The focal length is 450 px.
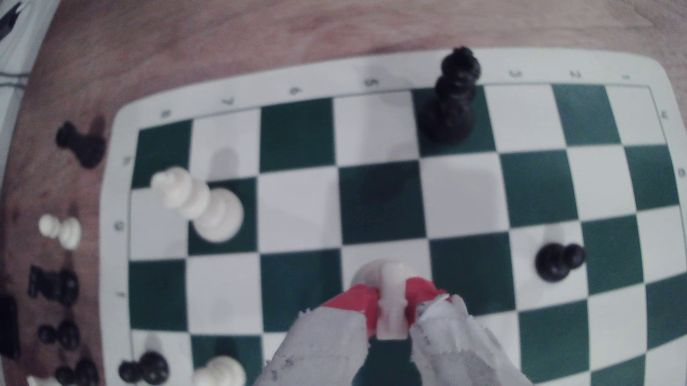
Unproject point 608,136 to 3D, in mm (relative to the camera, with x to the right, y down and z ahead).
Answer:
(128, -34, 192)

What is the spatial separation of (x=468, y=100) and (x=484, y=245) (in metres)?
0.062

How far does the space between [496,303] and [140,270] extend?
6.60 inches

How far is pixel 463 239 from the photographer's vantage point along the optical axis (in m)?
0.185

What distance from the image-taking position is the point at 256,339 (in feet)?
0.591

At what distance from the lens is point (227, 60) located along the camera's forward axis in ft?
0.720

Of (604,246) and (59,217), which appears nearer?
(604,246)

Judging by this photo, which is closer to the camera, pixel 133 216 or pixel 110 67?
pixel 133 216

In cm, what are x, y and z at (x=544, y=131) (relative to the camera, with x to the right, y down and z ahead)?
(8.9, -3.5, 19.6)

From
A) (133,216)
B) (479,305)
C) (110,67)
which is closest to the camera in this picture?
(479,305)

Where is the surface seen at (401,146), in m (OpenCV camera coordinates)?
(0.018, -0.026, 0.199)

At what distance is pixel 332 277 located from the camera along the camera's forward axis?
0.186m

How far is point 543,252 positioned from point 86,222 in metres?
0.234

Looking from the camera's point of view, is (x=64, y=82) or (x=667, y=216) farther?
(x=64, y=82)

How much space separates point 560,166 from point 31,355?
330 millimetres

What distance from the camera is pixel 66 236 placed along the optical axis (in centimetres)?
19.2

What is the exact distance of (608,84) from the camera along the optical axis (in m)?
0.200

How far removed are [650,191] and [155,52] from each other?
0.960ft

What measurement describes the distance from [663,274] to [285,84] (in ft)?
0.721

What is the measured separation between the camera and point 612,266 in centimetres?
17.6

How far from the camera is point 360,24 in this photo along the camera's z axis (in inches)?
8.60

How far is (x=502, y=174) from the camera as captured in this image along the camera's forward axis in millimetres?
192

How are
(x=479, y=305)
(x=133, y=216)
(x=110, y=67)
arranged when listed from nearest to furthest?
(x=479, y=305)
(x=133, y=216)
(x=110, y=67)
